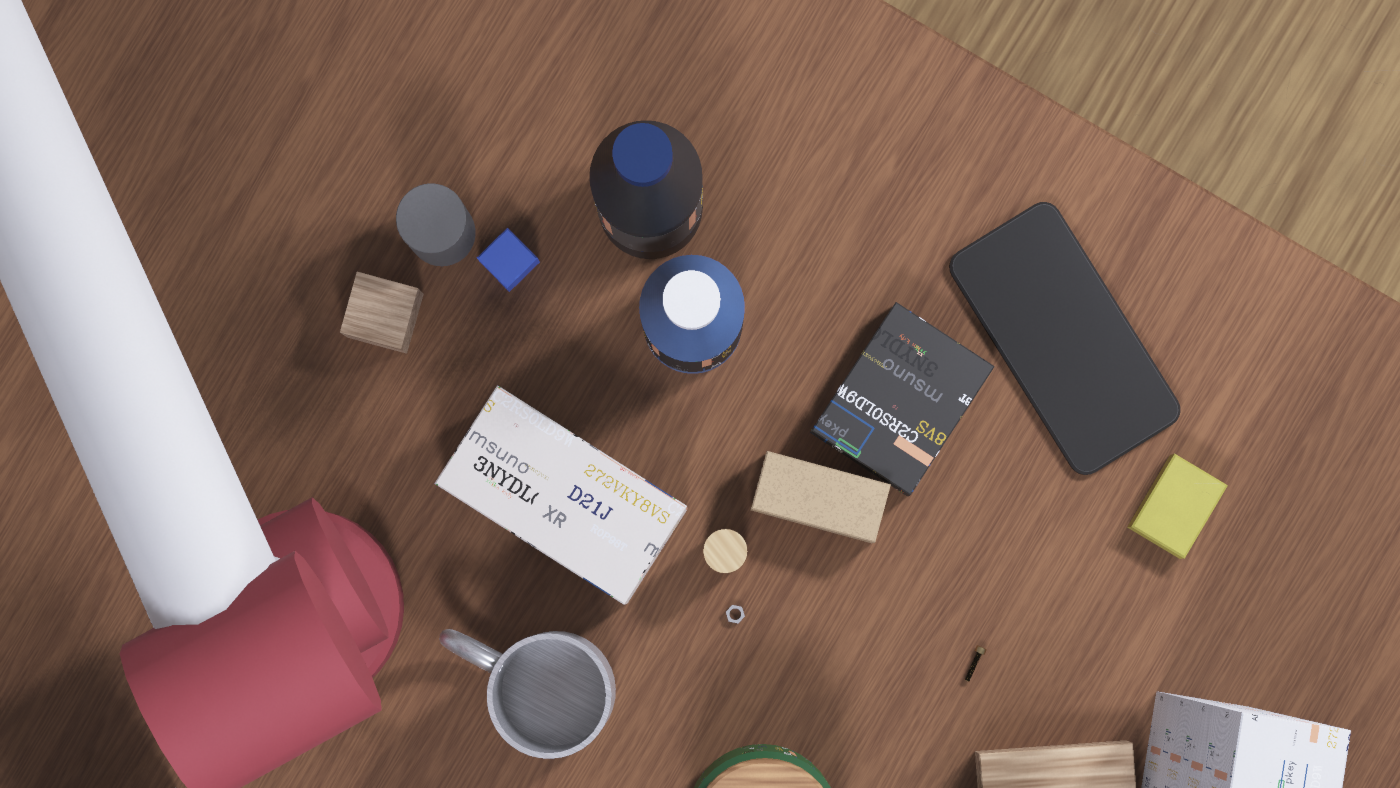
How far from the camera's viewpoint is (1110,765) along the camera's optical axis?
176.6cm

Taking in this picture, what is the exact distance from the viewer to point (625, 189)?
5.355ft

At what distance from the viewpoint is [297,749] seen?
145.0 centimetres

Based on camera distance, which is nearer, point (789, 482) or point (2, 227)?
point (2, 227)

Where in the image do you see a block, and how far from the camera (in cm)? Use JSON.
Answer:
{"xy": [508, 259], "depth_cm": 178.8}

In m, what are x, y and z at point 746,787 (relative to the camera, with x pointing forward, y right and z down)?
(1.695, 0.025, 0.211)

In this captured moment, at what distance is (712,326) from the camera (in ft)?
5.487

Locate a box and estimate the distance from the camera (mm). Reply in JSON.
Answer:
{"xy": [820, 497], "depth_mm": 1767}

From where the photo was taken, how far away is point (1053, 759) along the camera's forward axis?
176.6cm

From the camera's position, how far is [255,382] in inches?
71.23

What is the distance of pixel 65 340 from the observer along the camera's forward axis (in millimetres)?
1479

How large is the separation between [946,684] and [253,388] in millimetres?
430

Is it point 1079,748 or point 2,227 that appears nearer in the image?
point 2,227

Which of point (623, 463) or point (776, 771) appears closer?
point (776, 771)

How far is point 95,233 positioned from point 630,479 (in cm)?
36.1

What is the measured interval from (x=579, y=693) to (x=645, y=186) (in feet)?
1.113

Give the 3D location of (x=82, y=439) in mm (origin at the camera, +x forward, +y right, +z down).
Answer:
(1476, -288, 21)

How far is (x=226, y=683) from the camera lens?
1423mm

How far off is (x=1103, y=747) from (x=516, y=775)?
331mm
